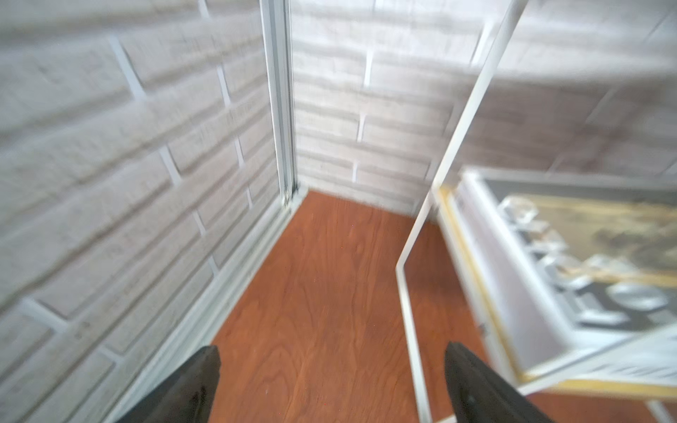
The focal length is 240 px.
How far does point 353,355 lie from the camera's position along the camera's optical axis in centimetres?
30.7

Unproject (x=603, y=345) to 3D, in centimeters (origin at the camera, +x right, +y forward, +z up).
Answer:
(14.3, 12.6, -6.4)

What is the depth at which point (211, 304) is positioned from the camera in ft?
1.27

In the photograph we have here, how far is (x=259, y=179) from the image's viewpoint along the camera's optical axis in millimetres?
458

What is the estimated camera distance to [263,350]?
30.6cm

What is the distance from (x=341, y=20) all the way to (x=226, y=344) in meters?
0.47

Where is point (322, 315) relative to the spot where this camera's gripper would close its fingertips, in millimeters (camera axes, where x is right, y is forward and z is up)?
(-17, 246, -82)

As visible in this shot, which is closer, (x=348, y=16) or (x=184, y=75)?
(x=184, y=75)

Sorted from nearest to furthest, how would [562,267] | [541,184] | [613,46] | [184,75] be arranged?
[562,267], [541,184], [184,75], [613,46]

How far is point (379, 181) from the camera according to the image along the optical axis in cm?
50.3

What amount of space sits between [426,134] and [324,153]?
0.20 m

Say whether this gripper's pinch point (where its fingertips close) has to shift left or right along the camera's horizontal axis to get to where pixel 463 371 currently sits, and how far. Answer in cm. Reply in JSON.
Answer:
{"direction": "right", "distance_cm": 4.4}

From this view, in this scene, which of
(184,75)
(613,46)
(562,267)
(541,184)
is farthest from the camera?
(613,46)

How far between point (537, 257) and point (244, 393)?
314mm

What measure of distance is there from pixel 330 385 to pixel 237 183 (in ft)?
1.02

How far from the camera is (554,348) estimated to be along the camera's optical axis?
13.4 centimetres

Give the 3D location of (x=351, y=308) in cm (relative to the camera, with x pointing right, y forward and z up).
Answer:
(2.6, 34.9, -12.7)

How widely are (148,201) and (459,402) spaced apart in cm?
30.8

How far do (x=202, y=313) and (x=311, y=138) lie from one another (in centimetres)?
35.8

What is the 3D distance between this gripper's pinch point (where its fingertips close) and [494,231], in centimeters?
16.4

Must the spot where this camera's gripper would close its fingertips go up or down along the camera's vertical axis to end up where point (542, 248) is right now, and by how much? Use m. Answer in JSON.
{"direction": "up", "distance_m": 0.029}

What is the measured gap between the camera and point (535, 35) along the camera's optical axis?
30.7 centimetres

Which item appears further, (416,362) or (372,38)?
(372,38)

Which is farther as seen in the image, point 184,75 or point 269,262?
point 269,262

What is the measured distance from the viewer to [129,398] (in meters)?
0.29

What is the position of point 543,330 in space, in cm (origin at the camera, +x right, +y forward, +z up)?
(12.5, 14.1, -6.3)

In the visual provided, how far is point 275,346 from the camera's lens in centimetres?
31.0
